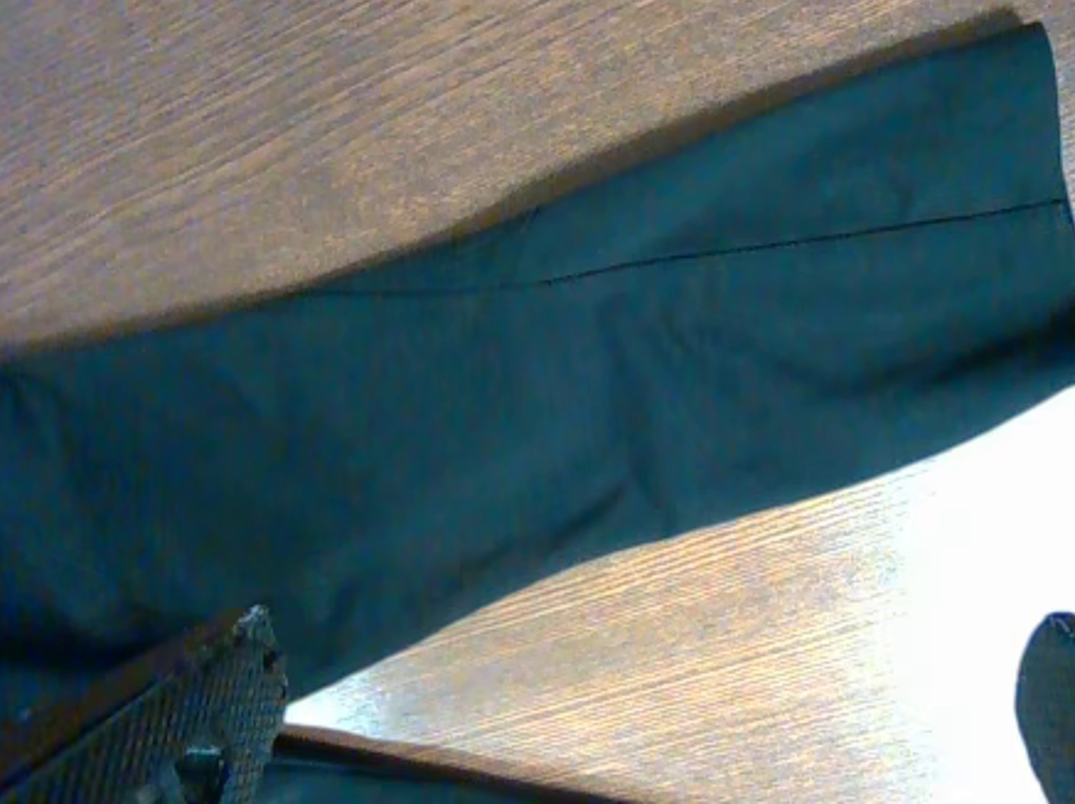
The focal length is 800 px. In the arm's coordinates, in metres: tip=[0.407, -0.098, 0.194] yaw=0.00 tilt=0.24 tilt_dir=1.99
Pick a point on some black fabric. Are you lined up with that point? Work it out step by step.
Black fabric: pixel (741, 328)
Going straight down, the gripper lands at: (707, 341)
Gap right in the image ≈ 0.013 m
Gap up in the image ≈ 0.005 m
Image right, in the arm's axes = (cos(yaw), sin(yaw)) = (cos(0.00), sin(0.00)) = (1.000, 0.000)
Image up, in the arm's axes = (-sin(yaw), cos(yaw)) = (0.000, 1.000)
Move = gap right × image right + gap up × image up = 0.013 × (1.000, 0.000) + 0.005 × (0.000, 1.000) = (0.013, 0.005) m
New position = tip + move = (0.407, -0.098) + (0.013, 0.005) = (0.420, -0.093) m
Distance to move = √(0.013² + 0.005²) = 0.014 m
Lined up (within 0.02 m)? 0.014 < 0.02, so yes
